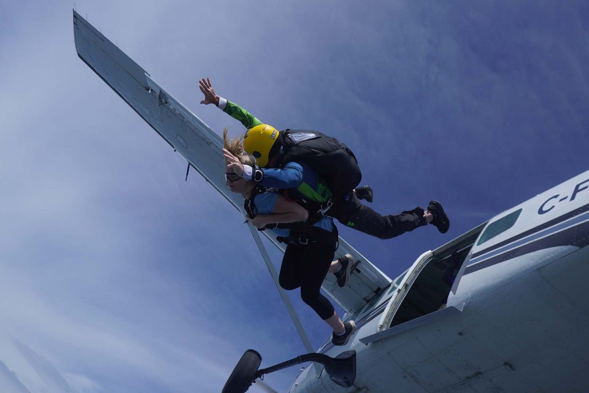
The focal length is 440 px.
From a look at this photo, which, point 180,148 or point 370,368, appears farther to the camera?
point 180,148

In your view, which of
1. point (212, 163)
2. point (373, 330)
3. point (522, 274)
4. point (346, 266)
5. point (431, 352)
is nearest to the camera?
point (522, 274)

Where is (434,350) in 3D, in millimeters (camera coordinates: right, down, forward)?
(1417, 1567, 4477)

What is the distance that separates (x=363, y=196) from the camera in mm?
6387

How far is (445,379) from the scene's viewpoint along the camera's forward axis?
4.55 metres

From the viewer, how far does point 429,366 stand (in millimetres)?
4586

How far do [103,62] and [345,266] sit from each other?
672cm

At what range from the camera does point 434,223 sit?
6629 mm

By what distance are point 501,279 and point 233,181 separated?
2.89 metres

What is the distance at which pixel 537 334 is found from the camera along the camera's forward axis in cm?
376

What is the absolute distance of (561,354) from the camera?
373cm

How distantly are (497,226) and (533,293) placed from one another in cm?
130

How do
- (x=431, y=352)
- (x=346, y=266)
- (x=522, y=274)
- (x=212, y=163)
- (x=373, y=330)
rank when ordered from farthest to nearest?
(x=212, y=163) > (x=346, y=266) > (x=373, y=330) > (x=431, y=352) > (x=522, y=274)

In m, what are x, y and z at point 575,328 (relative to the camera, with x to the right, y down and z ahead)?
(2.28, 1.07, 3.57)

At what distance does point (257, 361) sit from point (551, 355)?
378 centimetres

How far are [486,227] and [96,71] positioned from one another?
8.59 m

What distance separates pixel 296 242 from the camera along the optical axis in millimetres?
5301

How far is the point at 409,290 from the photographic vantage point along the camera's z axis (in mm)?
6621

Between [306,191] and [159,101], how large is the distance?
502cm

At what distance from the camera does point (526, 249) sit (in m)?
3.93

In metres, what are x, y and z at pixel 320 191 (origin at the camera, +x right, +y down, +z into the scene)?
(0.31, -0.05, 5.16)

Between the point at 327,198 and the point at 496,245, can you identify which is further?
the point at 327,198
